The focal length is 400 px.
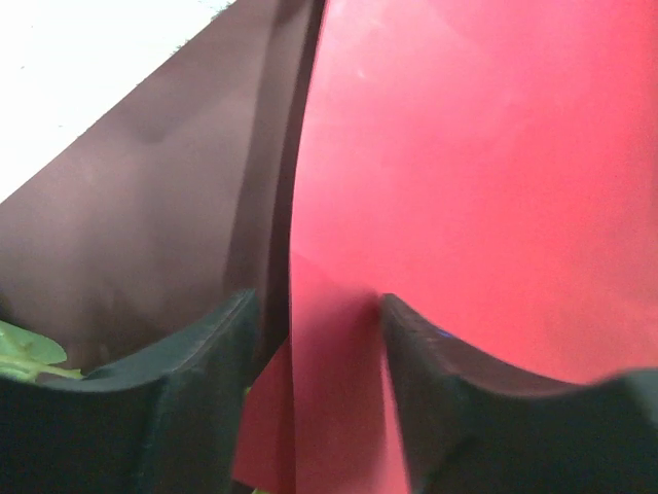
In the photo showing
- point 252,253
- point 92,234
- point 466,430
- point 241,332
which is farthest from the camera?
point 252,253

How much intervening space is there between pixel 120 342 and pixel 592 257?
0.675ft

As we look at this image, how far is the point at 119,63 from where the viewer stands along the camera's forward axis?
14.0cm

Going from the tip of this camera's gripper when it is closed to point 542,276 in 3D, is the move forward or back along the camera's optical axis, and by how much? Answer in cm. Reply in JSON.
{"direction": "forward", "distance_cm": 2.8}

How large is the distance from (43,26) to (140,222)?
0.070 meters

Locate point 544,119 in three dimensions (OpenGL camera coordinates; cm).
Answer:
(9.3, 5.4, -16.5)

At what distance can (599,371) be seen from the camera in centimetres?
18.5

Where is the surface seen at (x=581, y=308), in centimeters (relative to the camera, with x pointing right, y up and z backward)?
(11.9, -2.6, -18.2)

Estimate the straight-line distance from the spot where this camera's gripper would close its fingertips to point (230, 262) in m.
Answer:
0.042

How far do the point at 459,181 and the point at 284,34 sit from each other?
0.297ft

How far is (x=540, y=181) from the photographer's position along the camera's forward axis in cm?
17.0

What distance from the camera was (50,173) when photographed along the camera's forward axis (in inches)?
5.47

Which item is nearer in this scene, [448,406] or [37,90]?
[448,406]

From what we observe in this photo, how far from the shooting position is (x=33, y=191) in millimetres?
138

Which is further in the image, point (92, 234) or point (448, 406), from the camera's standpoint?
point (92, 234)

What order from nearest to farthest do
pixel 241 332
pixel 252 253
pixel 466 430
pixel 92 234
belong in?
pixel 466 430 → pixel 241 332 → pixel 92 234 → pixel 252 253

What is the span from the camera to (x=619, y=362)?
187 mm

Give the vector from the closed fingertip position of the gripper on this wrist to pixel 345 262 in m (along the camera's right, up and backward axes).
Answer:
(0.011, 0.013, -0.002)

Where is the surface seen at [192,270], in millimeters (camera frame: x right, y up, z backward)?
(-52, -8, -162)

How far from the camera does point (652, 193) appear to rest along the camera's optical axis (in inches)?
7.07

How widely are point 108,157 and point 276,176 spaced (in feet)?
0.205

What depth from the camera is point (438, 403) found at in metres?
0.079

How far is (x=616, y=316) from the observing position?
18.5cm

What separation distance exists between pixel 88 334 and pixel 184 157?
77 millimetres

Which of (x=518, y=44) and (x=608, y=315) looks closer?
(x=518, y=44)

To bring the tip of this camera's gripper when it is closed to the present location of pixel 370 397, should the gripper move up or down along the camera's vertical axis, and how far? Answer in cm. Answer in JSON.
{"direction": "down", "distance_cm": 4.0}

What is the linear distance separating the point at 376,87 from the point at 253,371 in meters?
0.129
